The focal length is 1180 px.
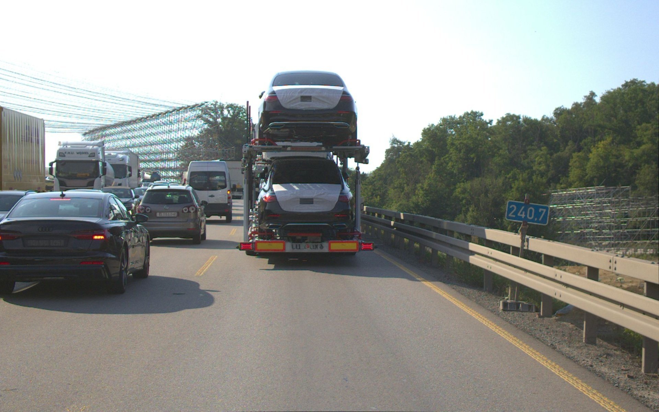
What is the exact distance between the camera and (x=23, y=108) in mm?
37673

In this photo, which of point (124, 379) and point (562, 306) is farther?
point (562, 306)

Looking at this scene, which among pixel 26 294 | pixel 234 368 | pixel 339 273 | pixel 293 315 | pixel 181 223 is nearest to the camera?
pixel 234 368

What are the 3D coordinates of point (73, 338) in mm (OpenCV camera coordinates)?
(-2570, 1370, 11929)

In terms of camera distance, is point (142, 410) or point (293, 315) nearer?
point (142, 410)

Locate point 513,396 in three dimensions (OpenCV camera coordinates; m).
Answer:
(1.38, 1.43, 8.72)

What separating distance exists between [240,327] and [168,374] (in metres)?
3.13

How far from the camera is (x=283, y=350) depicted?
1108cm

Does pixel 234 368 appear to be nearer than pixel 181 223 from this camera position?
Yes

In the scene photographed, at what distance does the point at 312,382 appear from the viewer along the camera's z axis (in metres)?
9.30

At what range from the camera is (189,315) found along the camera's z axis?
14058mm

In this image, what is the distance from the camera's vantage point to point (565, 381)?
30.8ft

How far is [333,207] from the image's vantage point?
849 inches

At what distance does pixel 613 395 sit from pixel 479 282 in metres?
10.6

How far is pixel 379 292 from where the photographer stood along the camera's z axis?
55.7ft

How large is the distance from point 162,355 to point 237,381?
5.22ft

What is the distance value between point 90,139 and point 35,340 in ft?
174

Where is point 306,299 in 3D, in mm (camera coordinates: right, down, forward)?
(-275, 1305, 15791)

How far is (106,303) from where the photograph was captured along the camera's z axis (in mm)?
15492

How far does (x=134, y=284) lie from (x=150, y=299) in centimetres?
251

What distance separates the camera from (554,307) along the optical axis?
1411cm

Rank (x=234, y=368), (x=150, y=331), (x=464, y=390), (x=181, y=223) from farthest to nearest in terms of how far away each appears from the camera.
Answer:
(x=181, y=223)
(x=150, y=331)
(x=234, y=368)
(x=464, y=390)

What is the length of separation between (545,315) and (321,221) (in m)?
9.31
